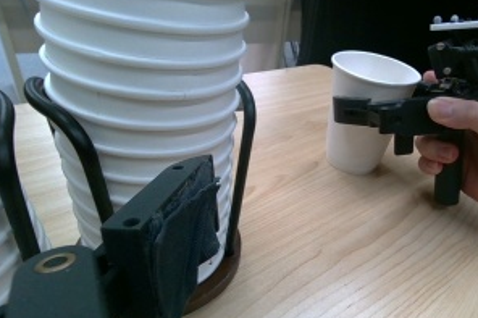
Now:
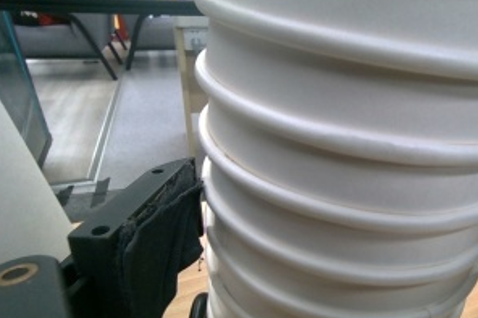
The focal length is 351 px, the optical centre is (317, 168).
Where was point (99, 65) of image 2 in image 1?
out of view
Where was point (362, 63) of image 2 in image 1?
out of view
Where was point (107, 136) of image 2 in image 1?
out of view
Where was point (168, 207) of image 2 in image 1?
on the gripper
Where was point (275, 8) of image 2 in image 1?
out of view
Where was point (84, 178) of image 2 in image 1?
out of view
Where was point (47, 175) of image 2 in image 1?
out of view
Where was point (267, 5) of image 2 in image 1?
out of view
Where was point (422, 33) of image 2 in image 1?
out of view
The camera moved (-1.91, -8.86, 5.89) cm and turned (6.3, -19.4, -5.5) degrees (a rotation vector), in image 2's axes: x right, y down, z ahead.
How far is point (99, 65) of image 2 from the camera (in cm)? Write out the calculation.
In image 1: out of view, so can't triangulate
Estimated depth: about 319.8 cm
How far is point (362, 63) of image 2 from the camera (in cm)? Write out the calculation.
In image 1: out of view, so can't triangulate
Estimated depth: about 4.8 cm
